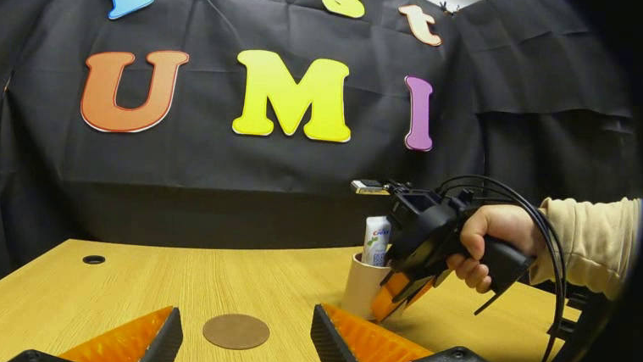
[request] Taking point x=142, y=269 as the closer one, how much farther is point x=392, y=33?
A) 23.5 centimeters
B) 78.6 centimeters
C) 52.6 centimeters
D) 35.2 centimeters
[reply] C
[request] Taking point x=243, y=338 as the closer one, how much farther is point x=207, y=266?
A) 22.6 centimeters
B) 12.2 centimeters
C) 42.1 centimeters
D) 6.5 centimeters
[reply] A
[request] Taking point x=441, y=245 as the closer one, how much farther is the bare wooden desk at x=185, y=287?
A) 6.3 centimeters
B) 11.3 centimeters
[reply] B
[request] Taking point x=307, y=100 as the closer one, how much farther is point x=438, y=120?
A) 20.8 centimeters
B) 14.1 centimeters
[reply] A
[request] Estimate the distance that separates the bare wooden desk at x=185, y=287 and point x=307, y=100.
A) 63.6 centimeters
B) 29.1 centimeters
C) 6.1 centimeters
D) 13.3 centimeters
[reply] A
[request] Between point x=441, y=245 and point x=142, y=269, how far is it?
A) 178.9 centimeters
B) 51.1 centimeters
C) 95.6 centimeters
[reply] B
